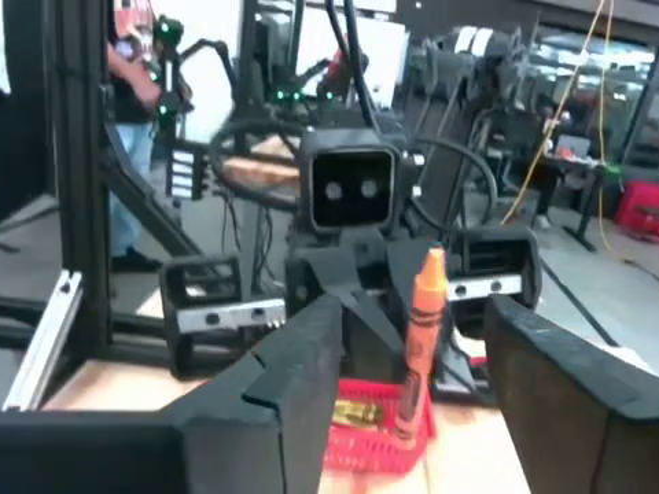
Q: How far must I push the gripper forward so the fingertips line up with the orange crayon in millimetres? A rough figure will do. Tell me briefly.
A: Approx. 13 millimeters.
Q: How much should the claw move across and up or down to aim at the orange crayon in millimetres? A rough figure will do. Tell me briefly.
A: 3 millimeters right and 4 millimeters up, then it's aligned.
